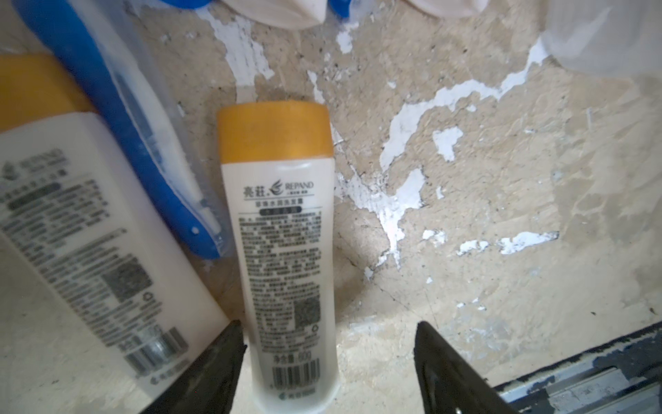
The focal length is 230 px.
Relative to my fingertips, how far to the side is the orange-capped bottle near (283, 233)? In mm, please.

16 mm to the left

